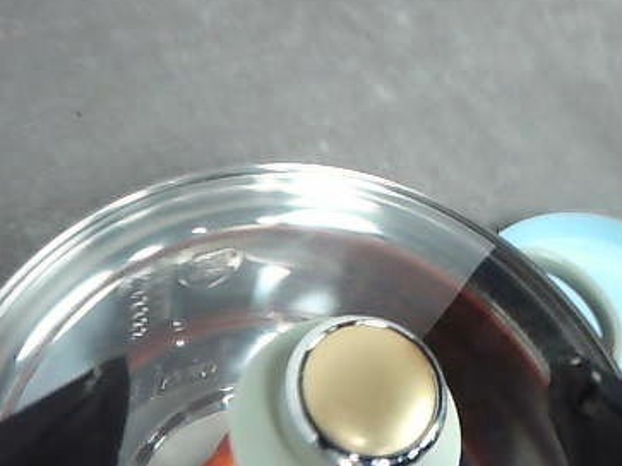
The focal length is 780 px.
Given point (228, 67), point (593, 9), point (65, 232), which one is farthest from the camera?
point (593, 9)

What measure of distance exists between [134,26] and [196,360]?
0.969ft

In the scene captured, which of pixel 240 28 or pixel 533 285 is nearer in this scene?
pixel 533 285

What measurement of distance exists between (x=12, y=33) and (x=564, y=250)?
38.9 centimetres

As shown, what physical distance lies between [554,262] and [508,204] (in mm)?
151

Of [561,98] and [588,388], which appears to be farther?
[561,98]

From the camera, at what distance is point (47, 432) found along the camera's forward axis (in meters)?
0.102

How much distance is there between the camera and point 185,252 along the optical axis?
1.033 feet

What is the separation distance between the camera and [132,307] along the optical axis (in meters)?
0.305

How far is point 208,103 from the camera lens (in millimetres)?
519

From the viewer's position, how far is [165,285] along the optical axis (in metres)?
0.313

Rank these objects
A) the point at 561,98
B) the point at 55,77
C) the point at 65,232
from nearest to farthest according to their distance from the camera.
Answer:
the point at 65,232 < the point at 55,77 < the point at 561,98

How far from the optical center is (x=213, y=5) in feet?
1.883

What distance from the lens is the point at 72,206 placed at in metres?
0.454

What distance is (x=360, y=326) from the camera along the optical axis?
22.5 cm

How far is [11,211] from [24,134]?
5.7 cm

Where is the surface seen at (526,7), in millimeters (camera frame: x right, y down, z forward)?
(182, -190, 648)

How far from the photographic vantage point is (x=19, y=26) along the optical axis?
0.528m

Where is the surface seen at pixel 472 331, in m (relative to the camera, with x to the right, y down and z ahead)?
(0.069, 0.042, 0.329)

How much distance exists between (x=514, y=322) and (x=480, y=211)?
0.664 feet

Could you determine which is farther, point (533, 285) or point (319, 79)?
point (319, 79)

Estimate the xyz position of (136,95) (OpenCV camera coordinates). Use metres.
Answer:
(-0.114, -0.090, 0.511)

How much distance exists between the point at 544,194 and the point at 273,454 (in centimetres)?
36.5
